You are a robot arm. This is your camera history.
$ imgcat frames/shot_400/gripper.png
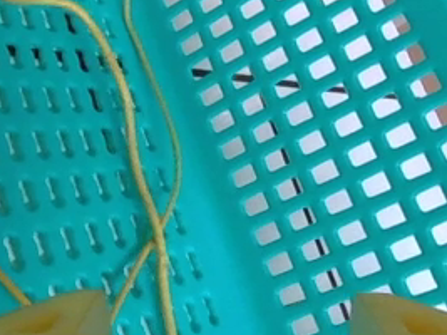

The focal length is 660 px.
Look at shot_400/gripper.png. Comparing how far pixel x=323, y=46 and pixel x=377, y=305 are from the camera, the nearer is pixel x=377, y=305.
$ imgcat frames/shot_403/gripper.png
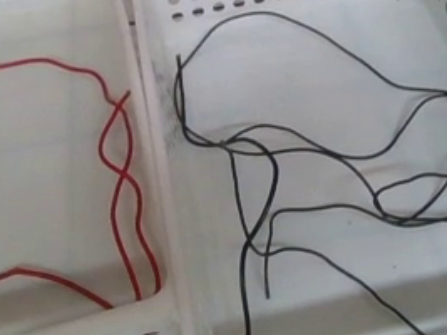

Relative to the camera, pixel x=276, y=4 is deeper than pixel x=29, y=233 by 7 centimetres.
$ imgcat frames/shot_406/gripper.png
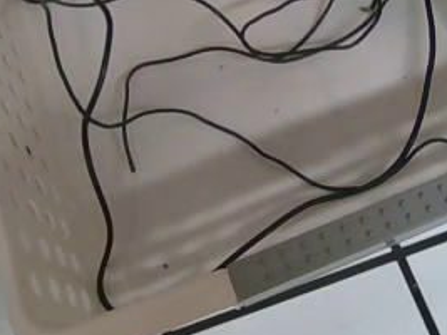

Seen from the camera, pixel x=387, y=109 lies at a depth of 29 centimetres.
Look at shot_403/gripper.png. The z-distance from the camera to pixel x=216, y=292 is 36 centimetres.
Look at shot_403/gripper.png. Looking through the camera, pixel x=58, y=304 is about 37 centimetres away.
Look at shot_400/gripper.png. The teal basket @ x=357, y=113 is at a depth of 22 centimetres.
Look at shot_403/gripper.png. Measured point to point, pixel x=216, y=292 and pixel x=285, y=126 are 11 centimetres apart.
